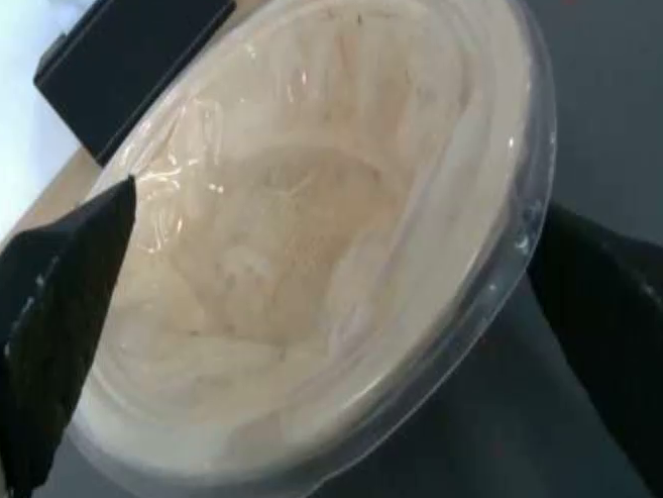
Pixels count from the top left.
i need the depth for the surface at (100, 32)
It's roughly 0.452 meters from the lens.
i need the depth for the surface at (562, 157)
It's roughly 0.171 meters from the lens.
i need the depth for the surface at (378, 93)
It's roughly 0.161 meters from the lens.
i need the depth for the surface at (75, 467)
It's roughly 0.238 meters from the lens.
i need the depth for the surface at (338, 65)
It's roughly 0.173 meters from the lens.
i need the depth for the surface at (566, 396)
It's roughly 0.133 meters from the lens.
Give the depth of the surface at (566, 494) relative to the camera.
The surface at (566, 494) sits about 0.123 meters away.
